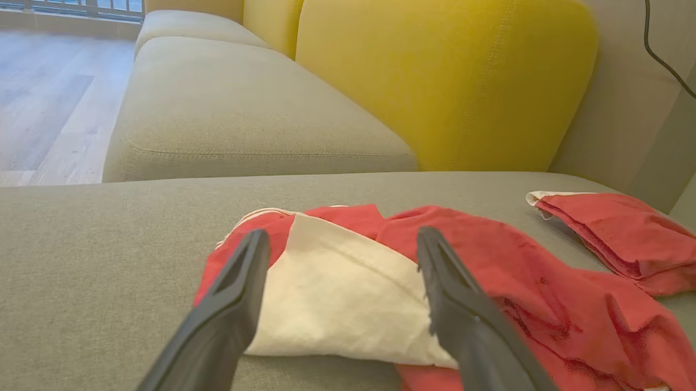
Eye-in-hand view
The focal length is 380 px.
| proximity winner point 368,119 vs point 602,382 | Point 602,382. |
| greater camera distance (point 502,292, point 342,130) | Point 342,130. |
| camera-to-garment at 540,283 distance | 25.5cm. |
| closest between point 537,174 and point 237,56 | Point 537,174. |
| point 181,166 z distance from camera | 56.0cm. |
